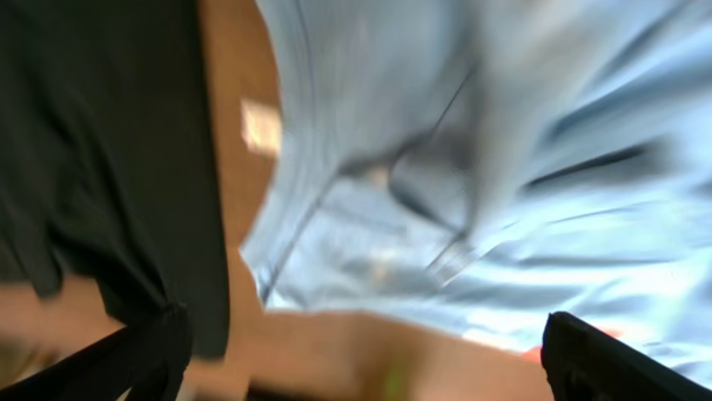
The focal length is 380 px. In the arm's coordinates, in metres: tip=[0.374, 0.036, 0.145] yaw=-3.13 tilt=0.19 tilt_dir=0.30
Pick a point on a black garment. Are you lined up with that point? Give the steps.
Black garment: pixel (106, 206)
Spot straight below the gripper: (414, 132)
Gap right in the image ~ -0.222 m
Gap up in the image ~ -0.075 m
Image right, in the arm's axes = (cos(yaw), sin(yaw)) = (cos(-3.13), sin(-3.13)) = (-1.000, -0.012)
Image up, in the arm's axes = (-sin(yaw), cos(yaw)) = (0.012, -1.000)
Move = gap right * image right + gap up * image up = -0.222 * (-1.000, -0.012) + (-0.075) * (0.012, -1.000) = (0.221, 0.078) m
Goal = tip + move = (0.374, 0.036) + (0.221, 0.078) = (0.595, 0.114) m
Distance to move = sqrt(0.221**2 + 0.078**2) = 0.234 m
Lined up (within 0.02 m)? 0.234 >= 0.02, so no
